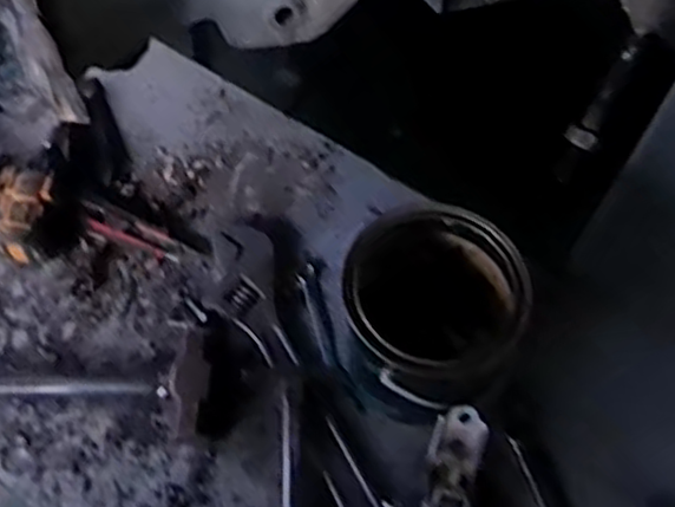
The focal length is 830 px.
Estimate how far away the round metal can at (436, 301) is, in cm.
75.9
